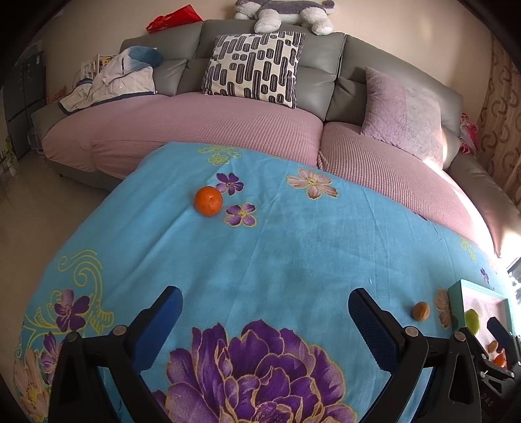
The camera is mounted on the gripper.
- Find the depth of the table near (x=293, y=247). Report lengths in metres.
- Along the camera's viewing axis, the table near (x=293, y=247) is 0.230 metres out.
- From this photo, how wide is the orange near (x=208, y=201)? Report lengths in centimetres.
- From the image, the width of the orange near (x=208, y=201) is estimated at 3.7 centimetres.
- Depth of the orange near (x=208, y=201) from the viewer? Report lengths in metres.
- In this image, the depth of the orange near (x=208, y=201) is roughly 0.229 metres.
